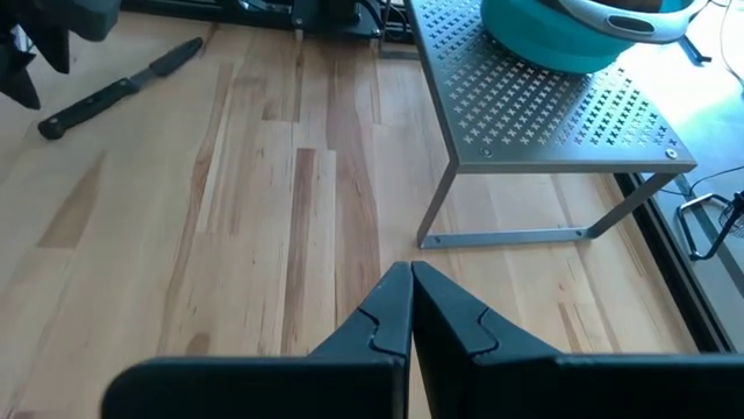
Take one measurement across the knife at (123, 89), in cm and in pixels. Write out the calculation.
Real size: about 20.2 cm
Opposite edges: (42, 134), (200, 47)
Size in pixels = sqrt((200 - 42)^2 + (134 - 47)^2) = 180 px
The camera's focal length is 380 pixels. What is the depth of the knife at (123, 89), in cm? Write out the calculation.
Depth = focal length * real size / size in pixels = 380 * 20.2 / 180 = 42.6 cm
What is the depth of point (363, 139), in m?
0.453
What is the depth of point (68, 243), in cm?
32.8
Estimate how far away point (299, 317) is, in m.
0.329
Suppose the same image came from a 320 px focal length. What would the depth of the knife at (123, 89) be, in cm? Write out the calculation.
Depth = focal length * real size / size in pixels = 320 * 20.2 / 180 = 35.9 cm
